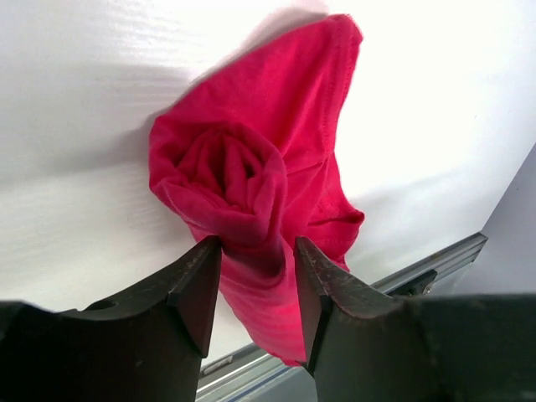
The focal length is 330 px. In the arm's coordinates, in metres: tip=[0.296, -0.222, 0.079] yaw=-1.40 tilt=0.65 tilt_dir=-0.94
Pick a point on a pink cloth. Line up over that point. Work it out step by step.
Pink cloth: at (243, 163)
Spot straight below the gripper: (257, 241)
Gap right in the picture: about 0.009 m (measured in the arm's xy plane; from this camera angle, the point appears left of the landing spot)
Gap up in the picture: about 0.025 m
Picture right, in the arm's axes = (cos(yaw), sin(yaw)) = (cos(-1.40), sin(-1.40)) = (0.170, -0.985)
Picture up, in the arm's axes = (-sin(yaw), cos(yaw)) = (0.985, 0.170)
Move = gap right * picture right + gap up * picture up = 0.009 * (0.170, -0.985) + 0.025 * (0.985, 0.170) = (0.026, -0.005) m
Goal = tip + move = (0.296, -0.222) + (0.026, -0.005) = (0.322, -0.227) m
Length of the move = sqrt(0.026^2 + (-0.005)^2) = 0.026 m
Lined up already (within 0.02 m)? 0.026 >= 0.02, so no
